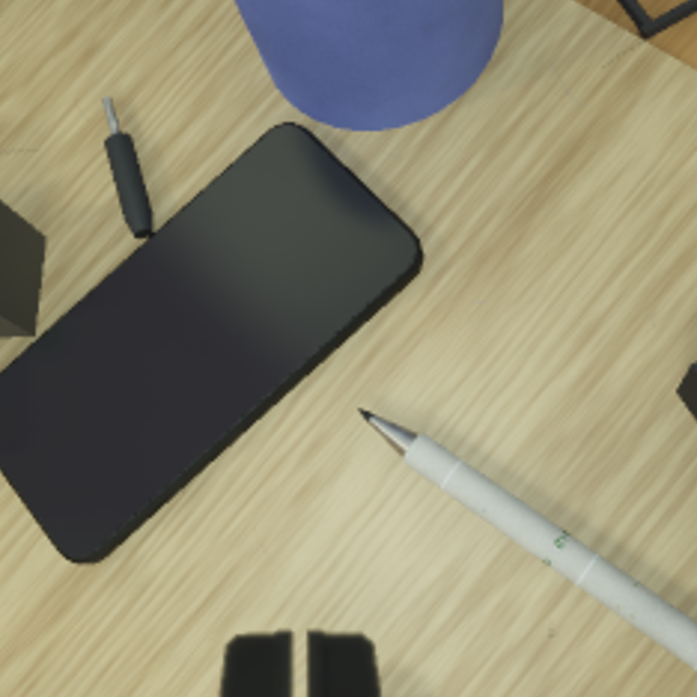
Which is farther out, the pen near (612, 588) or the phone near (192, 341)? Tell me briefly. Answer: My answer is the phone.
What's the camera depth reading for the spot at (141, 189) (centimetres)? Tell me briefly. Answer: Close to 33.2 cm.
Depth of the spot at (403, 192) from the viewer (centimetres)? Tell me briefly. Answer: I'd say 32.3 cm.
What's the distance from my viewpoint to the spot at (180, 510) (centimetres)? Tell me briefly. Answer: About 30.7 cm from the camera.
I wonder if the spot at (162, 117) is further away from the camera than the spot at (656, 621). Answer: yes
I'd like to know the distance between the pen near (612, 588) and the spot at (141, 189). (in centimetres) Tell me briefly. Answer: I'd say 19.4 cm.
